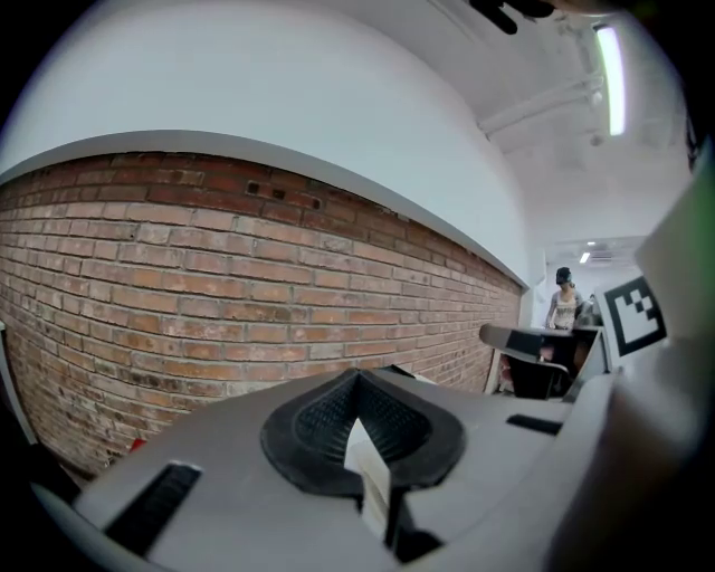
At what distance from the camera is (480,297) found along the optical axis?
1102 mm

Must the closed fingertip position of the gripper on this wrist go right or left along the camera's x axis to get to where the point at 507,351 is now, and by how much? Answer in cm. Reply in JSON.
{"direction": "right", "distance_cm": 13.7}

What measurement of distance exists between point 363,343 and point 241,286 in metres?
0.438

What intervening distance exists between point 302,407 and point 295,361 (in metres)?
0.482

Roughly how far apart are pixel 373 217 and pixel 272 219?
359 mm

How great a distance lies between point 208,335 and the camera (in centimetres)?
35.7

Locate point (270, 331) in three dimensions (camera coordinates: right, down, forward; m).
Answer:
(-0.248, 0.130, 0.442)

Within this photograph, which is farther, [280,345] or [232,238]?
[280,345]

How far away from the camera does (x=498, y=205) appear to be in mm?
1061

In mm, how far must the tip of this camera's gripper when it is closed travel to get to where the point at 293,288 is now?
418

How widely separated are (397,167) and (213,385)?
0.879m

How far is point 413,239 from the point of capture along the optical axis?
71.9 cm

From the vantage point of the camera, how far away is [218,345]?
369 millimetres

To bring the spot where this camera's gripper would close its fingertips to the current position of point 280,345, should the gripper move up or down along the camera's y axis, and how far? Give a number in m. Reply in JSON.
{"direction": "down", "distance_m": 0.123}

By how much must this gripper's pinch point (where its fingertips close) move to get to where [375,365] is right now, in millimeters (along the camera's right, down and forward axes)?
(62, 261, 514)

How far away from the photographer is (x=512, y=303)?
1680 millimetres

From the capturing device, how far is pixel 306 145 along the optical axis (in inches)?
13.37

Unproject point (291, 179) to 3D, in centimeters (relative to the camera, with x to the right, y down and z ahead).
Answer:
(-21.0, -33.6, 45.8)

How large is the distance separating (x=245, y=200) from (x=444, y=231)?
788 millimetres

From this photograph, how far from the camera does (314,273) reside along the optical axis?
0.507m

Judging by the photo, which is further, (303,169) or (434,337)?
(434,337)

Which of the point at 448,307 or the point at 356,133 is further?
the point at 448,307

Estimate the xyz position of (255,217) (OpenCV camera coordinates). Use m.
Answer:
(-0.291, -0.195, 0.416)

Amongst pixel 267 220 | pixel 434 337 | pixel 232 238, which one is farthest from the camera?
pixel 434 337

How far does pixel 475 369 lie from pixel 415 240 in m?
1.202

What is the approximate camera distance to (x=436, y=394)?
7.0 cm

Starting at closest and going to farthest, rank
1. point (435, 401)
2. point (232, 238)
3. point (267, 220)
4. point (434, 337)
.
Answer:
point (435, 401) < point (232, 238) < point (267, 220) < point (434, 337)
